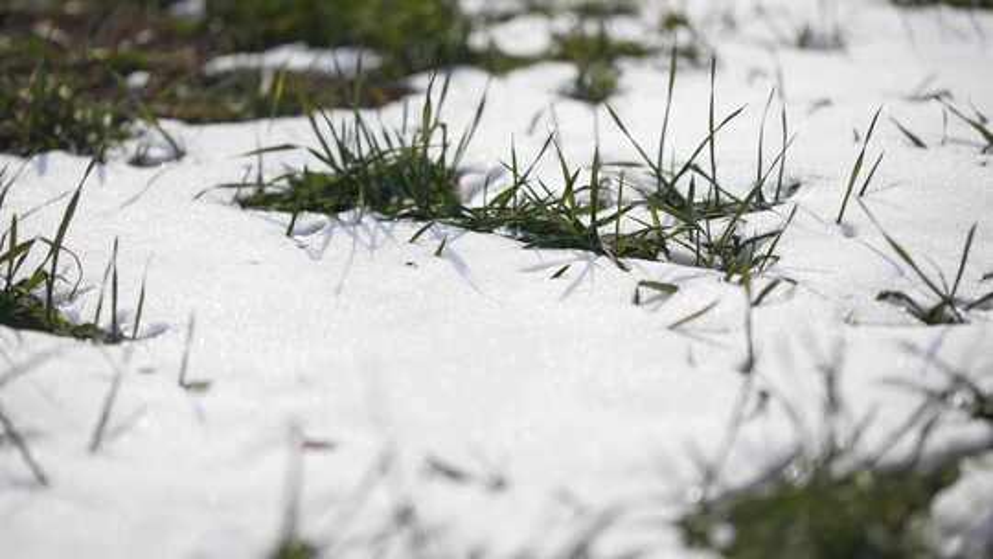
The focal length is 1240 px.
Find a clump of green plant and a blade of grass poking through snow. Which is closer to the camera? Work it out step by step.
Clump of green plant: pixel (526, 197), depth ≈ 76.5 cm
Blade of grass poking through snow: pixel (59, 243), depth ≈ 68.2 cm
Comparison: 68.2 < 76.5
Answer: blade of grass poking through snow
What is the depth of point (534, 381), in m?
0.63
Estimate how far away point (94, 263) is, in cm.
74.6
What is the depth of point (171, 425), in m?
0.61
